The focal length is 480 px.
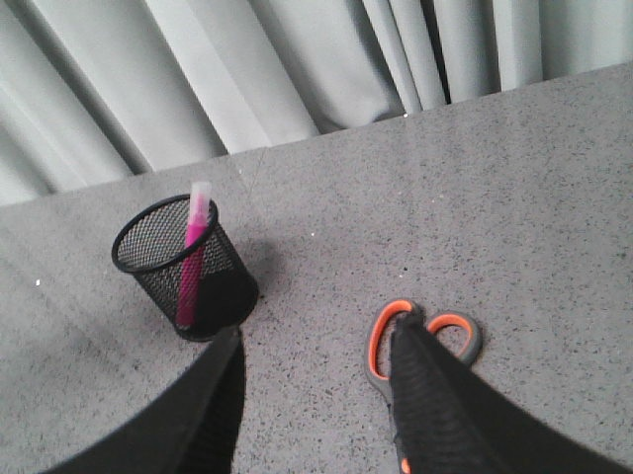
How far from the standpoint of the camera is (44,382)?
17.24 inches

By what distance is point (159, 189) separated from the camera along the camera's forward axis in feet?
2.120

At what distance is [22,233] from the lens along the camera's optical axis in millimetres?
676

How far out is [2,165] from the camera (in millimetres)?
718

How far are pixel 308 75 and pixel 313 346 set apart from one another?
1.242 feet

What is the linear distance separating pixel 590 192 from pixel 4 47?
648 mm

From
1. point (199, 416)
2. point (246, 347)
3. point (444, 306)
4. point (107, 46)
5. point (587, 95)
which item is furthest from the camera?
point (107, 46)

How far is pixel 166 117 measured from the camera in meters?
0.637

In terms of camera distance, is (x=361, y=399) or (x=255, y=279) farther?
(x=255, y=279)

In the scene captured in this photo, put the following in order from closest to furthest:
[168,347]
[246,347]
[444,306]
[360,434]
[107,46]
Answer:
1. [360,434]
2. [444,306]
3. [246,347]
4. [168,347]
5. [107,46]

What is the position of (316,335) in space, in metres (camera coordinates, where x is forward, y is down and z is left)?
(0.381, 0.086, 0.003)

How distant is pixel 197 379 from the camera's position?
0.086 metres

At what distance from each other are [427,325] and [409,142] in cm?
25.6

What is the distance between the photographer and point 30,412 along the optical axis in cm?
41.6

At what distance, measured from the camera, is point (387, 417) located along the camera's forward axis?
313 millimetres

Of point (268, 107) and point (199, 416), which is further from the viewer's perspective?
point (268, 107)

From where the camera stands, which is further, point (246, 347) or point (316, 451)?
point (246, 347)

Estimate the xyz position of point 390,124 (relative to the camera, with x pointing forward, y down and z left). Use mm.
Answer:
(581, -122, -84)

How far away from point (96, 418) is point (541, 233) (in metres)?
0.382

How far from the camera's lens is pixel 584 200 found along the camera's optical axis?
39.6cm

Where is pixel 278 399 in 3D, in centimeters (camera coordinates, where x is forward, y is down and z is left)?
(34.8, 12.4, 3.0)

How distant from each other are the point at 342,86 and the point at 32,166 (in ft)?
1.609

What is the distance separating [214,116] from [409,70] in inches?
10.00
